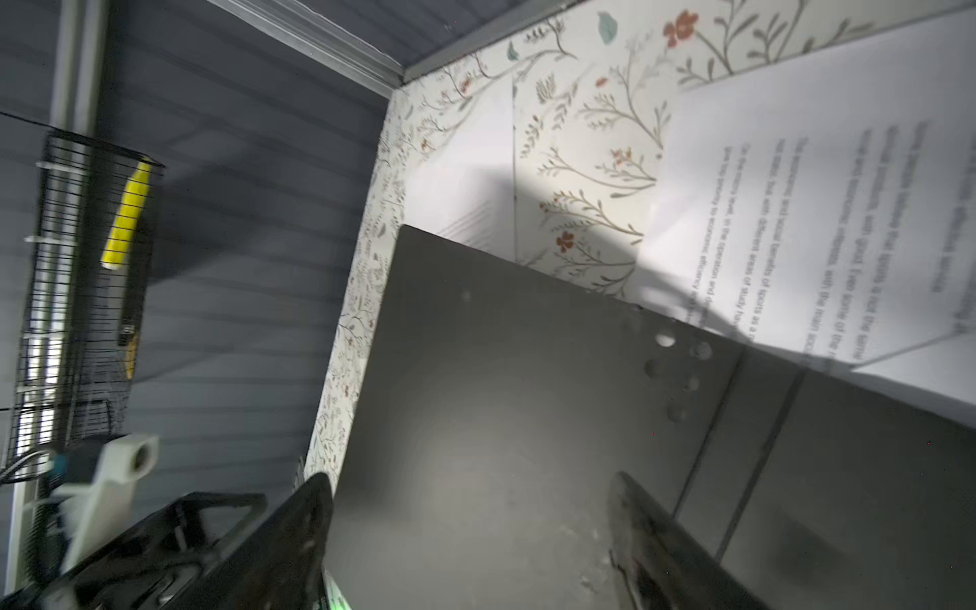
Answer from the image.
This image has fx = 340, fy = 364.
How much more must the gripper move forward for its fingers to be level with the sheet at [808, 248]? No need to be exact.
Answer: 3 in.
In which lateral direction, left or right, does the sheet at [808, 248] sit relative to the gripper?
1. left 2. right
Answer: 2
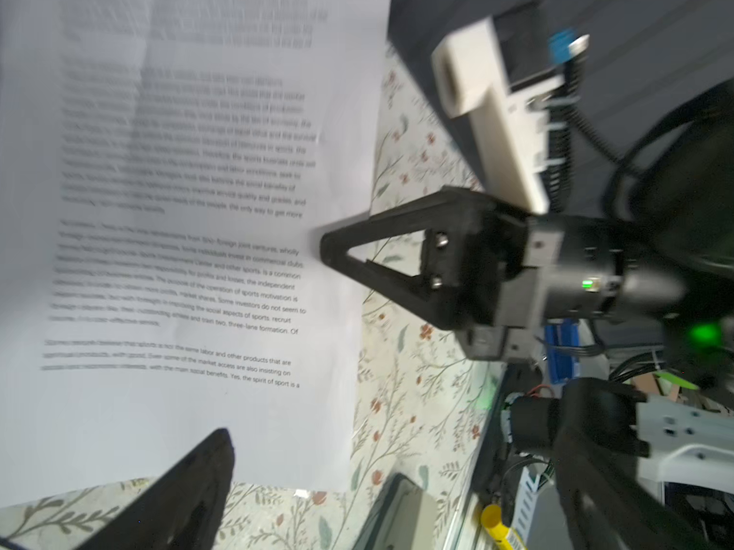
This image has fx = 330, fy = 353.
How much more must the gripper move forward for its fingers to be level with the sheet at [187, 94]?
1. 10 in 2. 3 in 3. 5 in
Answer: 3
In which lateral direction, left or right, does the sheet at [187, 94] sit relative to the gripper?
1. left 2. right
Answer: 1
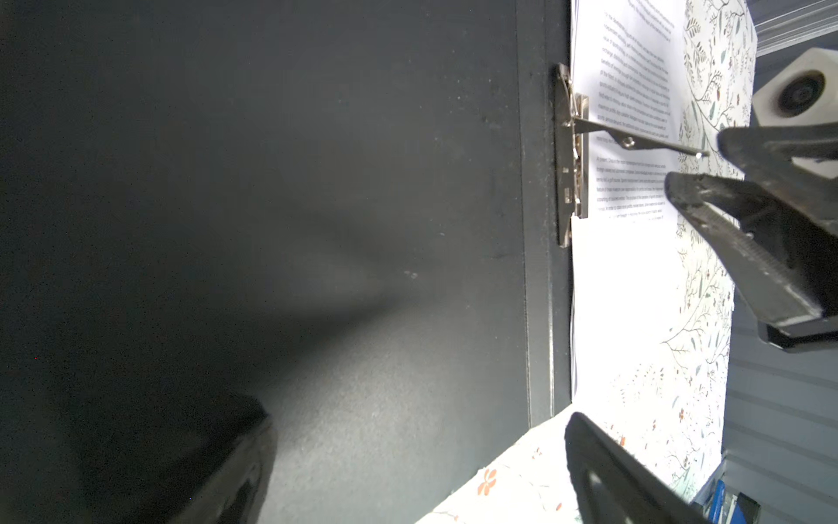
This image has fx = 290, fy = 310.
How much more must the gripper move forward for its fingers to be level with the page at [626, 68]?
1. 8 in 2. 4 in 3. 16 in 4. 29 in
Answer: 1
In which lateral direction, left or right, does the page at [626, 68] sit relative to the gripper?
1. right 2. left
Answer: 1
